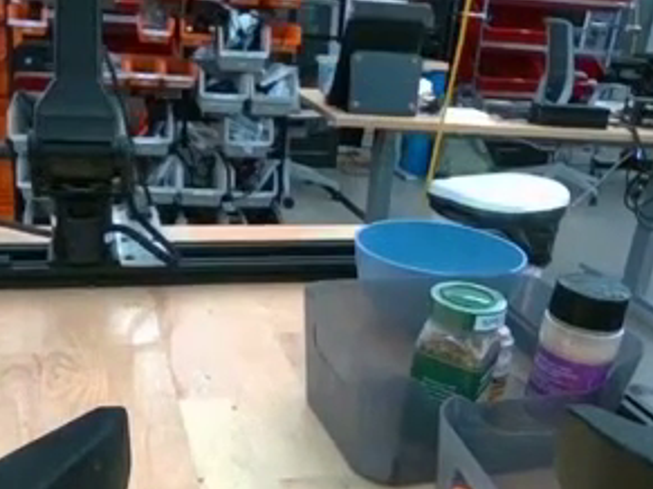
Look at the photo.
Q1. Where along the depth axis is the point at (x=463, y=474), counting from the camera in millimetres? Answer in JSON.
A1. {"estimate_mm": 339}

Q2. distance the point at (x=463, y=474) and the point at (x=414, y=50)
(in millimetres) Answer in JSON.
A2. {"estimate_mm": 2163}

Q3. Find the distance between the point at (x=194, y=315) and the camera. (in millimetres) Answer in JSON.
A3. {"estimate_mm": 633}

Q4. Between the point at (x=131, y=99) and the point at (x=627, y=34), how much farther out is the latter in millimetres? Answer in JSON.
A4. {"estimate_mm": 3069}

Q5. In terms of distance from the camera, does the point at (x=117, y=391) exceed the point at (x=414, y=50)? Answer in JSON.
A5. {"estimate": false}

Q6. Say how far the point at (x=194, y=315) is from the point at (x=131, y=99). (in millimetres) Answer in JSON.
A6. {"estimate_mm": 1753}

